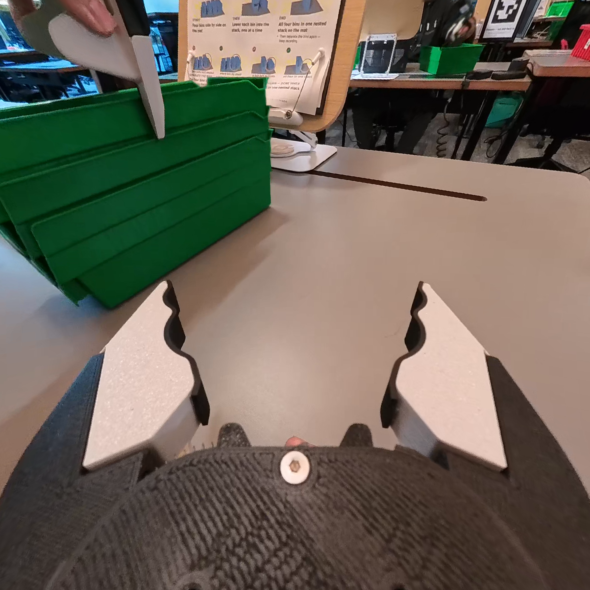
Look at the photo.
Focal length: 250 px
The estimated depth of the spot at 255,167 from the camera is 332 mm.
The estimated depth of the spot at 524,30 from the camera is 2126 mm.
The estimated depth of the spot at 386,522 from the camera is 43 mm.
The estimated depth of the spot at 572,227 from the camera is 332 mm.
